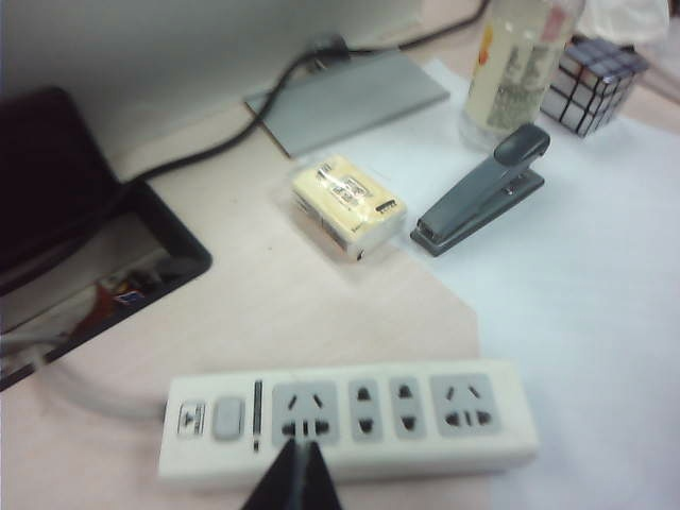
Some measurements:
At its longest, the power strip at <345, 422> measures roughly 195 mm.
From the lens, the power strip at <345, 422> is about 255 mm away.
